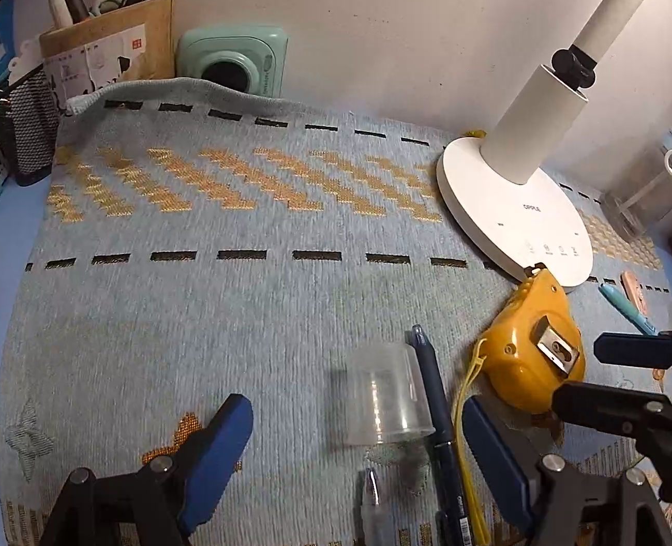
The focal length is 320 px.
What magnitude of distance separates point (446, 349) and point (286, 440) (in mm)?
92

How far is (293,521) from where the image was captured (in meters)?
0.100

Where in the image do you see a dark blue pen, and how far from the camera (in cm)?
(444, 438), 12.2 cm

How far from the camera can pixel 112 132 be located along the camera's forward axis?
0.154 meters

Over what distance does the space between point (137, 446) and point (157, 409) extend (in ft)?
0.067

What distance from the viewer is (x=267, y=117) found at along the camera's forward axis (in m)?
0.223

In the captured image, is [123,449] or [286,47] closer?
[123,449]

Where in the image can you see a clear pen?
(377, 531)

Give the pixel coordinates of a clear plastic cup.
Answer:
[387, 396]

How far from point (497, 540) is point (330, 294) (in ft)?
0.520

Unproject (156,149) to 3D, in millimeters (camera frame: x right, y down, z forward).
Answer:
(-128, -91, 189)

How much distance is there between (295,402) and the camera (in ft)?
0.422

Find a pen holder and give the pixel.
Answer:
(107, 45)

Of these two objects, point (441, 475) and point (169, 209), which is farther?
point (169, 209)

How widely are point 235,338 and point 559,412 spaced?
14.9 centimetres

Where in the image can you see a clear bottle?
(651, 190)

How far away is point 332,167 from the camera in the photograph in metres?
0.212

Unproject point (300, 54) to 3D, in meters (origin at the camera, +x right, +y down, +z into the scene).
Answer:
(-0.030, -0.173, 0.207)

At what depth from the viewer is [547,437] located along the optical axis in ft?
0.448

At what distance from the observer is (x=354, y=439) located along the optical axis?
4.82 inches

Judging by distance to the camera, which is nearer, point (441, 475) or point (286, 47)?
point (441, 475)

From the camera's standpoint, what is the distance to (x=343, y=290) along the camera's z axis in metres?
0.162
